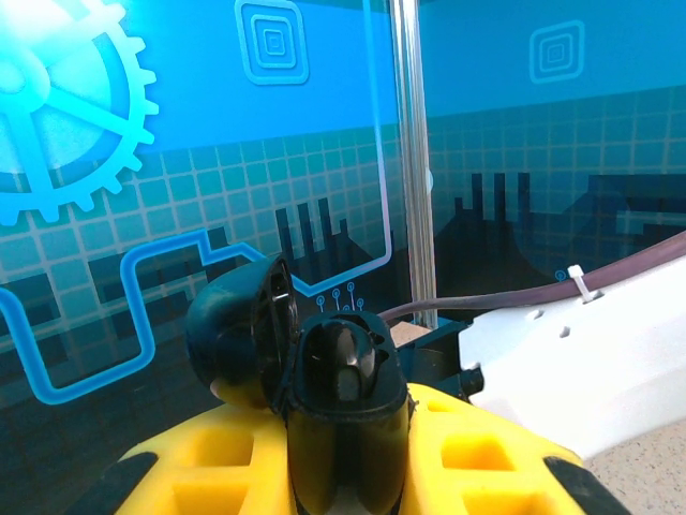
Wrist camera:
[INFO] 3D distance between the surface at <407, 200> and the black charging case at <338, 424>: 32 inches
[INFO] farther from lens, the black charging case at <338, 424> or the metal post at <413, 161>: The metal post
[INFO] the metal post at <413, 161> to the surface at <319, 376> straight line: 31 inches
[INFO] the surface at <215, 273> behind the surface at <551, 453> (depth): 21 inches
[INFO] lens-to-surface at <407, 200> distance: 33 inches
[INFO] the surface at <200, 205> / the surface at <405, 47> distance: 19 inches
